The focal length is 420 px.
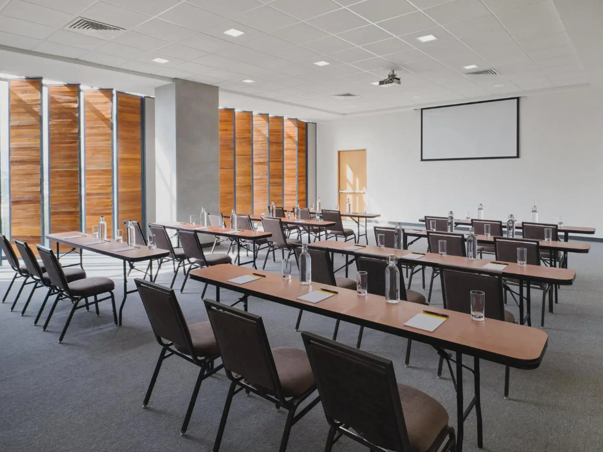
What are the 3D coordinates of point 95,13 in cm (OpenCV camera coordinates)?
(-237, -245, 490)

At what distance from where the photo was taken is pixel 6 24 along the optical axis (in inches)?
206

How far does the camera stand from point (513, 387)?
8.95 ft

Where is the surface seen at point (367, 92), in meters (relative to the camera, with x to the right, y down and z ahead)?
(1.49, -2.99, 9.28)

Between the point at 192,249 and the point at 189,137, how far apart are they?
405cm

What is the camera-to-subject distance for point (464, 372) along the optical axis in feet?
9.31

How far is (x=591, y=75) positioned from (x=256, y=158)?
7.90m

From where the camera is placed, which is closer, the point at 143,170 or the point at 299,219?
the point at 299,219

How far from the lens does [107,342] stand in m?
3.61

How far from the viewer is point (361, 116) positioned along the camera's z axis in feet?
41.0

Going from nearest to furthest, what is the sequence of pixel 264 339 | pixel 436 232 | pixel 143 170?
pixel 264 339 → pixel 436 232 → pixel 143 170

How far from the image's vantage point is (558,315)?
419 centimetres

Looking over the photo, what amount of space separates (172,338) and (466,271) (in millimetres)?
1910

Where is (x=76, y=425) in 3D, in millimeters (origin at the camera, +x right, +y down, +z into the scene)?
(-1269, 1124, 2400)

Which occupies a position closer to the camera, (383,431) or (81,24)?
(383,431)

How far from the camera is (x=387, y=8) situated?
4.68m

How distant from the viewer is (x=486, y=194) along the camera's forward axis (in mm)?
10379

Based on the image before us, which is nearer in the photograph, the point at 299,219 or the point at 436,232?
the point at 436,232

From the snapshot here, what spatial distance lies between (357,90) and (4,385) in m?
8.11

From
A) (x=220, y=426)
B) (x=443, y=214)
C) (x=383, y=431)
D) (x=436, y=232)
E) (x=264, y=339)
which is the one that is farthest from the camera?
(x=443, y=214)

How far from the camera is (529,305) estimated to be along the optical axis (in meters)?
3.43

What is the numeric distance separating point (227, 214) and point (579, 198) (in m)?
8.23

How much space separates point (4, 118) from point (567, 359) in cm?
860
